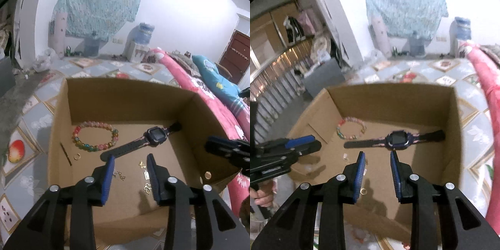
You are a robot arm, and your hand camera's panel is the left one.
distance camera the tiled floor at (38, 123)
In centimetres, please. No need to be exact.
22 cm
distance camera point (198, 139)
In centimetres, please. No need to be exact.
25 cm
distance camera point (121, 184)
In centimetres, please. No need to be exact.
19 cm
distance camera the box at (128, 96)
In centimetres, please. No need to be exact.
23 cm
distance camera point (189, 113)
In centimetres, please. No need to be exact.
28 cm
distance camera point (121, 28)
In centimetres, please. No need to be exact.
144 cm
